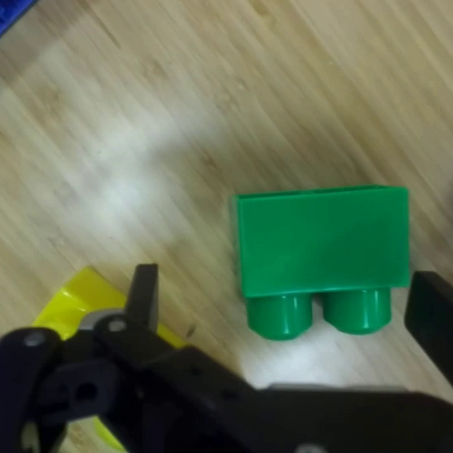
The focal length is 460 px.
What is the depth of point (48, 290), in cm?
21.6
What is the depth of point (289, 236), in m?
0.164
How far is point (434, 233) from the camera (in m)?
0.209
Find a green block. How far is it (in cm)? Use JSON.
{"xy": [321, 238], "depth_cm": 16.4}
